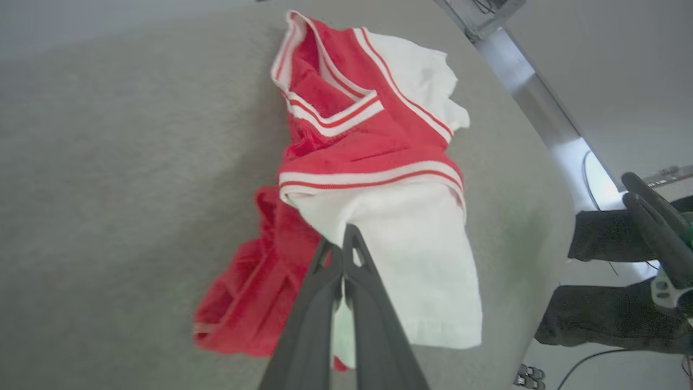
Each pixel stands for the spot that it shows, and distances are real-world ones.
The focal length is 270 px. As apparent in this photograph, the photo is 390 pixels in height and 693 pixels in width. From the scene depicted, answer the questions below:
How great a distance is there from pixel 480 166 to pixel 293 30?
26.9 centimetres

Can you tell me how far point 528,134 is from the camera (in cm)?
44.4

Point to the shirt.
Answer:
[373, 146]

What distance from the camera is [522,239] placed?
0.334m

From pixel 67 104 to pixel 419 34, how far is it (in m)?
0.422

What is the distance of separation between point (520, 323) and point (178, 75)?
421 millimetres

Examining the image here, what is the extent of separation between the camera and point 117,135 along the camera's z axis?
0.581 feet

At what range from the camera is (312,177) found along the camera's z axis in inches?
5.03

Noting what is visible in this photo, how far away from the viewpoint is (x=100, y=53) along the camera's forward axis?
0.645ft

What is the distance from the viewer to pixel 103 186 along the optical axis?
0.532ft

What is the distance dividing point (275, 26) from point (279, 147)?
0.501 ft

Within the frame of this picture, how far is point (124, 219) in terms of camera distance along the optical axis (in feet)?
0.526

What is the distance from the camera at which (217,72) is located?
22.8 cm

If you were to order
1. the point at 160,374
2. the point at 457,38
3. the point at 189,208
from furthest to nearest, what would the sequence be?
1. the point at 457,38
2. the point at 189,208
3. the point at 160,374

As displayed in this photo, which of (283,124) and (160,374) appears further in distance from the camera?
(283,124)

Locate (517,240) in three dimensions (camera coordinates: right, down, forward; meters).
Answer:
(0.216, 0.068, 0.328)

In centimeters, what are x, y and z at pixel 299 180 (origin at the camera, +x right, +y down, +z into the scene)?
(-2.1, -0.3, 12.5)

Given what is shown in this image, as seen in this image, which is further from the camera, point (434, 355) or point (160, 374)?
point (434, 355)
